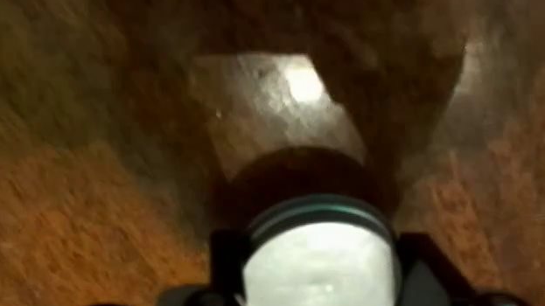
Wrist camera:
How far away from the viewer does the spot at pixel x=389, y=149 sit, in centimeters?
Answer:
Maybe 16.5 cm.
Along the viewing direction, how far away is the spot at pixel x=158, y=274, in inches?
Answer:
The camera is 7.1 in from the spot at pixel x=158, y=274.
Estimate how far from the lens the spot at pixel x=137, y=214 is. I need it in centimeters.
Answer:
Close to 16.8 cm.
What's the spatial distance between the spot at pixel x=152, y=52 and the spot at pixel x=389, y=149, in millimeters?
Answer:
My estimate is 63 mm.
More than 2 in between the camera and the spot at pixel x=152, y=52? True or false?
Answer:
true
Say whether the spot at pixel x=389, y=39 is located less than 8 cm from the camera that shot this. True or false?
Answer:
false
